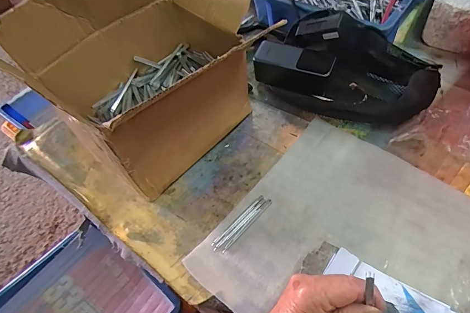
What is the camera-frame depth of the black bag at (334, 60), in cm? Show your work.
Edge pixels: (262, 41), (408, 119)
True span across the view: about 26.9 cm
Span in the image = sqrt((408 - 262)^2 + (119 - 41)^2) = 166 px
Focal length: about 320 px
Distance from the camera = focal length * true span / span in the image = 320 * 26.9 / 166 = 51.9 cm
